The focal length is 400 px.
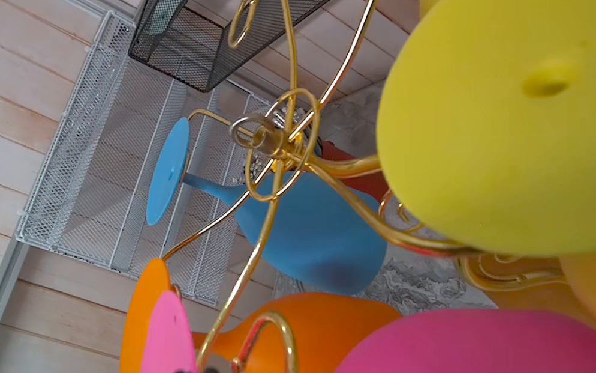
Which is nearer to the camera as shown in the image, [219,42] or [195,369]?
[195,369]

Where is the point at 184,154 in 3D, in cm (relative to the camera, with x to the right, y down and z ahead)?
(-7.3, -1.9, 24.6)

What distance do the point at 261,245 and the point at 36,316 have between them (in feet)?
1.816

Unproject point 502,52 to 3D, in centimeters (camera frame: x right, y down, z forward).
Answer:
(4.5, -3.0, 10.7)

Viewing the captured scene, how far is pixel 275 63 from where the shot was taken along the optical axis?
743 mm

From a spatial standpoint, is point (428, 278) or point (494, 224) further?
point (428, 278)

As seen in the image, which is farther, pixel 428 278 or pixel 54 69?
pixel 54 69

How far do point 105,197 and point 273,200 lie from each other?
1.618 feet

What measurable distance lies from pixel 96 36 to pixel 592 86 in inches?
25.69

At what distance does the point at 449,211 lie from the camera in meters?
0.099

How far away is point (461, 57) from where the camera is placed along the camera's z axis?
11.3cm

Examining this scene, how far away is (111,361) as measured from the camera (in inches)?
24.39

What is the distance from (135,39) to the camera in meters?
0.498

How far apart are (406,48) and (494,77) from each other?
28mm

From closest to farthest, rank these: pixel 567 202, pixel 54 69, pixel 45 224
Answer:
pixel 567 202, pixel 45 224, pixel 54 69

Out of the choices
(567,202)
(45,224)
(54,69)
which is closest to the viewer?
(567,202)

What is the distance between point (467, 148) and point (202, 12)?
2.072ft

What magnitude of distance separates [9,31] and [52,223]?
1.030ft

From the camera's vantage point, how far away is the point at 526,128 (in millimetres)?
97

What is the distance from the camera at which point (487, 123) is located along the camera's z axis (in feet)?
0.339

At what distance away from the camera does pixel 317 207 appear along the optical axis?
0.296 metres

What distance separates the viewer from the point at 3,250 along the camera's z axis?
1.752ft

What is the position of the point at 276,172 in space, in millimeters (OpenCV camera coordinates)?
(-13, -7, 200)
